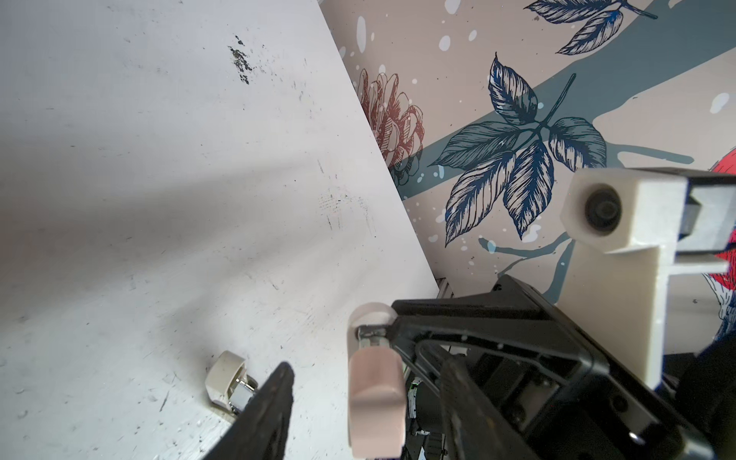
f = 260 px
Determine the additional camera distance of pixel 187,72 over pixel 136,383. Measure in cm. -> 9.6cm
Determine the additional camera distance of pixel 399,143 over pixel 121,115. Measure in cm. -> 40.0cm
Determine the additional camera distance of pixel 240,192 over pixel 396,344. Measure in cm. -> 16.3cm
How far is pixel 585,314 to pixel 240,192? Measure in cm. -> 30.3cm
